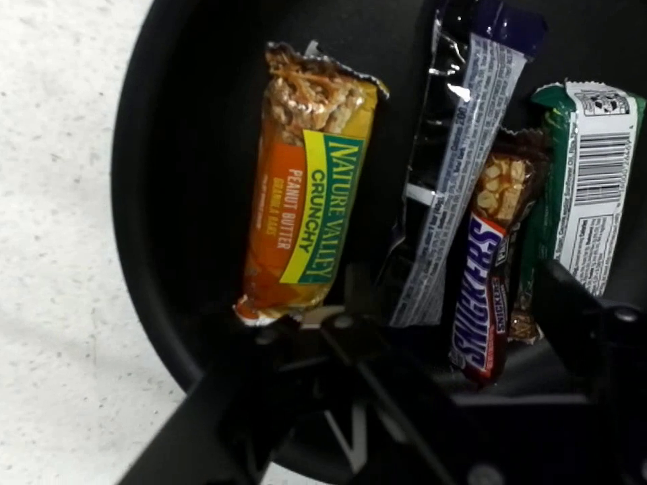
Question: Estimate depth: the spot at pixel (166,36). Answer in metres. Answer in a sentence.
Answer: The distance from the camera to the spot at pixel (166,36) is 0.146 m.

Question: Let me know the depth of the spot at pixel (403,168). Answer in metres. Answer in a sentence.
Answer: Seen from the camera, the spot at pixel (403,168) lies at a depth of 0.226 m.

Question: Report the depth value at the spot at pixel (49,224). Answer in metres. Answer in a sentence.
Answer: The camera is separated from the spot at pixel (49,224) by 0.225 m.

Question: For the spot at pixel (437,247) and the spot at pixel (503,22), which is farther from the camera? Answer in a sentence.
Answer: Of the two, the spot at pixel (437,247) and the spot at pixel (503,22), the farther is the spot at pixel (437,247).

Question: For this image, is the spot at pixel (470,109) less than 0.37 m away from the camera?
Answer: yes

